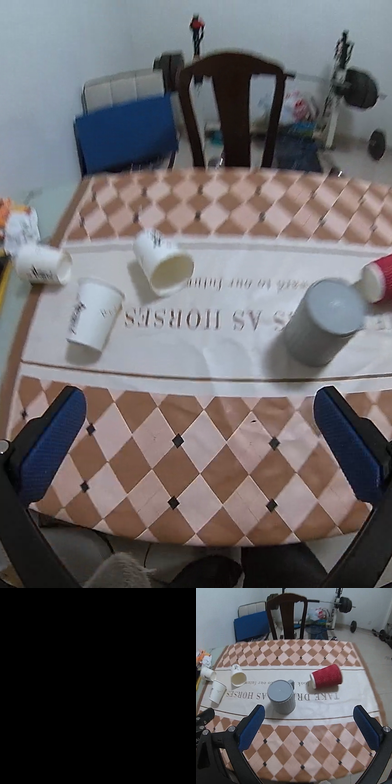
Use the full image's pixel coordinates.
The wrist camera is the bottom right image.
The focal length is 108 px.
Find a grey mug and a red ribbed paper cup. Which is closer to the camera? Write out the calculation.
Grey mug: at (281, 696), depth ≈ 29.2 cm
Red ribbed paper cup: at (326, 676), depth ≈ 38.6 cm
Compare the depths: 29.2 < 38.6
Closer to the camera: grey mug
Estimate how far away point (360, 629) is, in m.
2.390
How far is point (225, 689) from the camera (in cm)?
37.4
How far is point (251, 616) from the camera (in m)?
1.021
